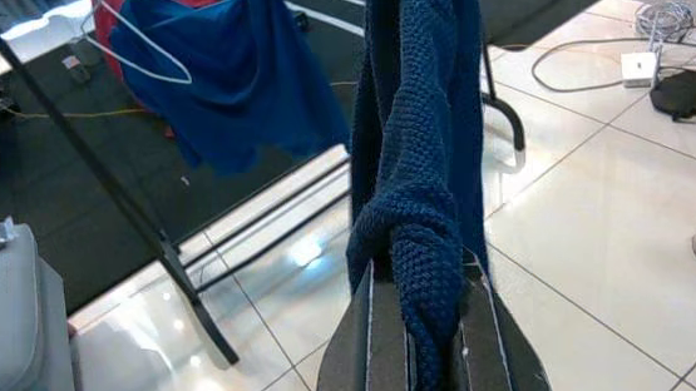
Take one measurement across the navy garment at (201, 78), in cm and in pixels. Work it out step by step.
Real size: about 40.4 cm
Endpoints: (136, 94), (310, 52)
Size in pixels = sqrt((310 - 136)^2 + (94 - 52)^2) = 179 px
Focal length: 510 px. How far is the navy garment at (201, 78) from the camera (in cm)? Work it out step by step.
Depth = focal length * real size / size in pixels = 510 * 40.4 / 179 = 115.1 cm
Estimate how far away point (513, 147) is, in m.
1.478
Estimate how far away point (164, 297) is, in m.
1.372
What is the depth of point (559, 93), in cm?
159.1
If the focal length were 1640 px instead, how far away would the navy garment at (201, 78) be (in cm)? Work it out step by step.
Depth = focal length * real size / size in pixels = 1640 * 40.4 / 179 = 370.1 cm
